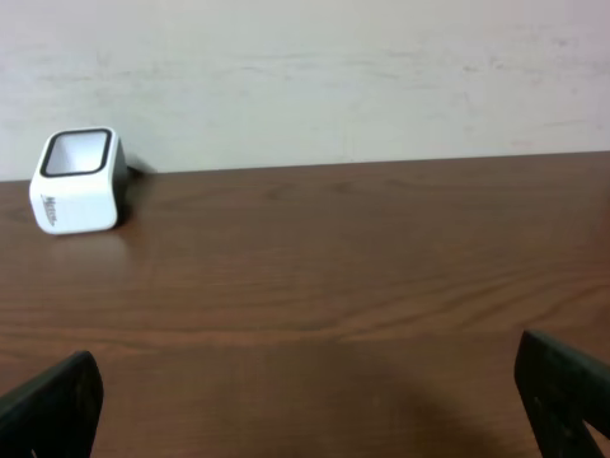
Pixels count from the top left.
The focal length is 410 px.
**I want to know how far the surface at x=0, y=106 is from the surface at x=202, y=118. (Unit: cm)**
27.2cm

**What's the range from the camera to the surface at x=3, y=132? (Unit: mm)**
562mm

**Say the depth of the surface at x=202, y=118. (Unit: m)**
0.569m

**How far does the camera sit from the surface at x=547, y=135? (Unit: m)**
0.612m

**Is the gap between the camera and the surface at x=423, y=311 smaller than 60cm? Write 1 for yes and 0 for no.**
1

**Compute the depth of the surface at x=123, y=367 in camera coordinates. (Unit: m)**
0.303m

